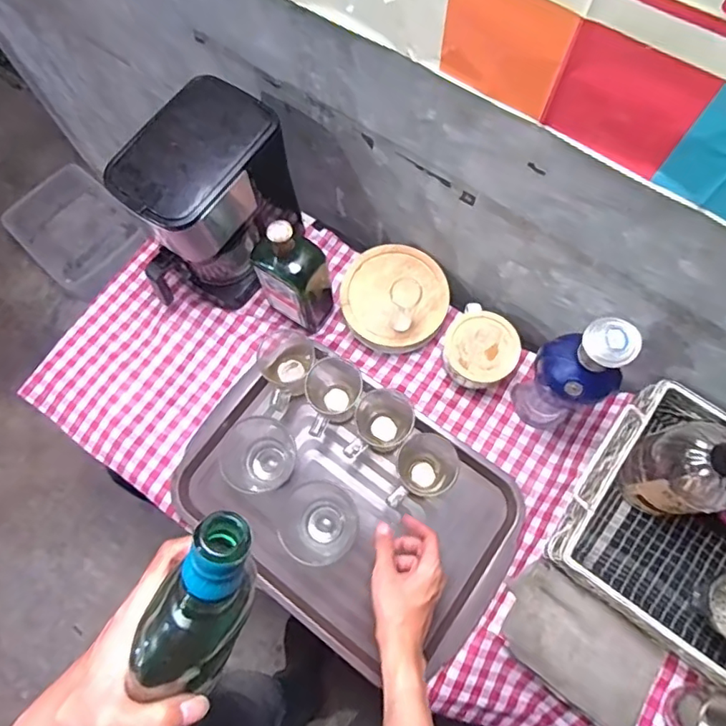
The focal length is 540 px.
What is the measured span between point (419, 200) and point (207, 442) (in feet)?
1.423

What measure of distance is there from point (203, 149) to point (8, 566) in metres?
1.265

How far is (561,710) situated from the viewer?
25.67 inches

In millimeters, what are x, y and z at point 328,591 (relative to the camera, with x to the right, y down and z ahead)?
(-44, 287, 693)

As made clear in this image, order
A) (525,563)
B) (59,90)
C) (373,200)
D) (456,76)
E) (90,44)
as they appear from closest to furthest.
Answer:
(456,76), (525,563), (373,200), (90,44), (59,90)

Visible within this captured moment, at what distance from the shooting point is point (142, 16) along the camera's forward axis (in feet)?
2.432

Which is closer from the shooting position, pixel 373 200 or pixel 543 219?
pixel 543 219

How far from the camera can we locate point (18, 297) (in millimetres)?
1593

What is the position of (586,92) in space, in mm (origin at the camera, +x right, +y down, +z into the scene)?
(177, -216, 423)

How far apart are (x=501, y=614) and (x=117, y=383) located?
1.976 ft

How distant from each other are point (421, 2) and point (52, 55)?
977mm

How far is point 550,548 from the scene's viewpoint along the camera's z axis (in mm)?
654

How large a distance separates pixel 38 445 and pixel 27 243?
24.91 inches

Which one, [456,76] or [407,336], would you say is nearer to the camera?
[456,76]

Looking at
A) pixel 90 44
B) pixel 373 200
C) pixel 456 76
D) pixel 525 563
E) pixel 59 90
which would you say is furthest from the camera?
pixel 59 90

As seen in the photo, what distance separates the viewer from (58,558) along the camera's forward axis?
4.481 feet

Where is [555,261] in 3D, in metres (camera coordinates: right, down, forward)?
(0.220, -0.117, 0.619)

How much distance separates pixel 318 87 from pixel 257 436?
45.3cm

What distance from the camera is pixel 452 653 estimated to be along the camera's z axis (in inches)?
26.04

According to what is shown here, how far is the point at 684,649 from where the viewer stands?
57.6 centimetres

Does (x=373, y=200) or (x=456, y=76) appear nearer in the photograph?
(x=456, y=76)

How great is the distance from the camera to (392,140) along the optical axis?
62.0 centimetres

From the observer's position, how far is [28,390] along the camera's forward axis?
2.586ft
